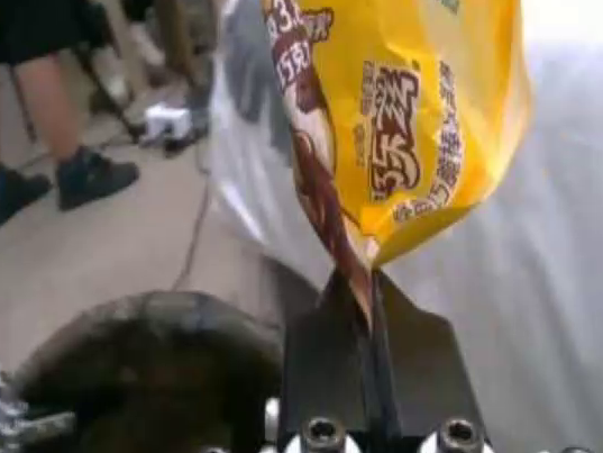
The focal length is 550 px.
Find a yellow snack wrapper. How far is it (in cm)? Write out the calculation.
Location: (419, 65)
Opposite edges: (285, 105), (528, 99)
Span in the image = √((528 − 285)² + (105 − 99)²) = 243 px
Physical span ≈ 5.4 cm
Depth = focal length × physical span ÷ span in the image = 550 × 5.4 ÷ 243 = 12.2 cm
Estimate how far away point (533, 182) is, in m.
0.326
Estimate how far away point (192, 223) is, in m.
1.618
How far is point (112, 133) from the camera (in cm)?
231.9
